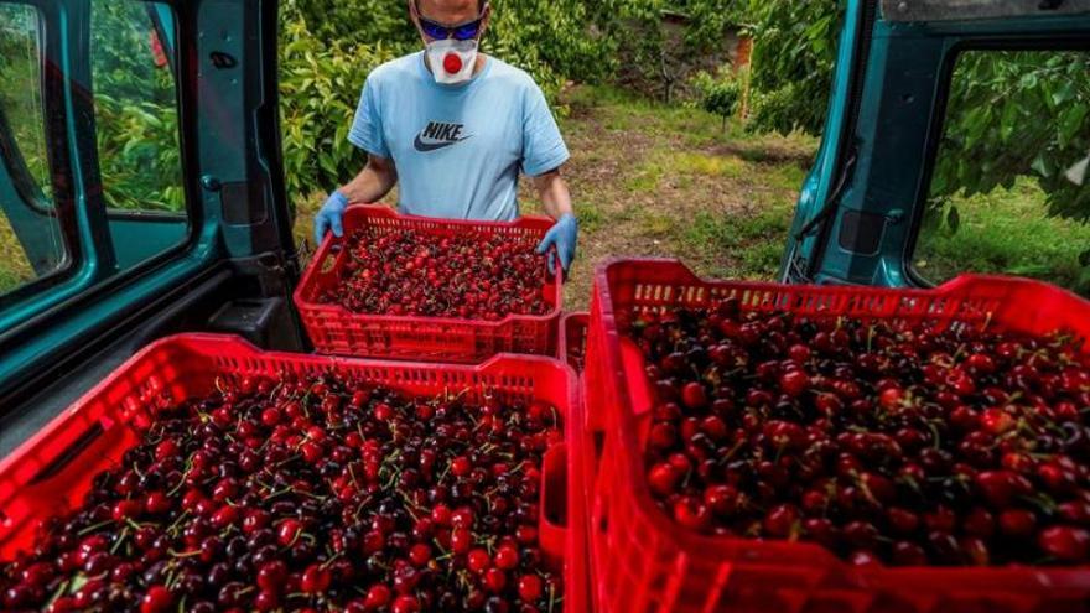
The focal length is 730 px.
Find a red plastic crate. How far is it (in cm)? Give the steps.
Position in the image: (421, 330)
Opposite edges: (295, 295), (560, 307)
Size in pixels = √((560 - 295)² + (307 - 295)²) = 265 px
Physical size ≈ 44.6 cm
Depth = focal length · physical size / size in pixels = 730 · 44.6 / 265 = 122.9 cm
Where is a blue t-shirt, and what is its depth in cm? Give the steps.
Position in the image: (457, 136)
Opposite edges: (356, 114), (564, 161)
Size in pixels = √((564 - 356)² + (161 - 114)²) = 213 px
Physical size ≈ 49.2 cm
Depth = focal length · physical size / size in pixels = 730 · 49.2 / 213 = 168.6 cm
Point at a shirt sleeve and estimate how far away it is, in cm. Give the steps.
Position in the image: (540, 136)
Opposite edges: (534, 84), (545, 172)
Size in pixels = √((545 - 534)² + (172 - 84)²) = 89 px
Physical size ≈ 20.5 cm
Depth = focal length · physical size / size in pixels = 730 · 20.5 / 89 = 168.1 cm
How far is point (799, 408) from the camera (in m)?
0.80
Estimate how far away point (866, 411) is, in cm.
78.8
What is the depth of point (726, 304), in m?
0.95
